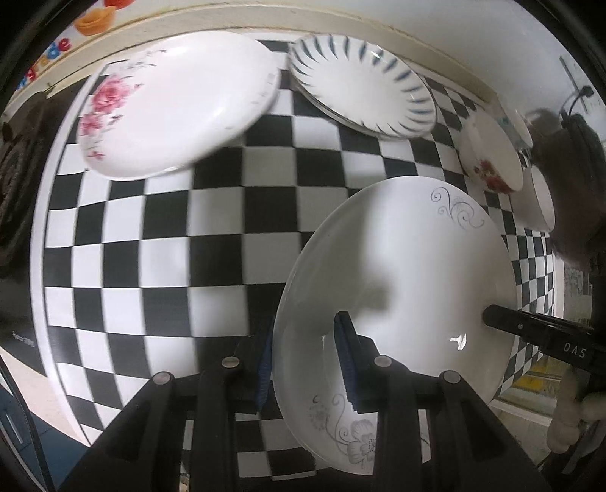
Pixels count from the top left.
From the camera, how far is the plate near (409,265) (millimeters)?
roughly 146 millimeters
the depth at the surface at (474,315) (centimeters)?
roughly 15.2 centimeters
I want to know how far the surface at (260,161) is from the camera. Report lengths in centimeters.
roughly 18.6 centimeters
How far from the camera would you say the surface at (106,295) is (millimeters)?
roughly 147 millimeters
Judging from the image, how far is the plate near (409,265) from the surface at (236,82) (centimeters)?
roughly 24.4 centimeters
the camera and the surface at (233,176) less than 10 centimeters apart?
no
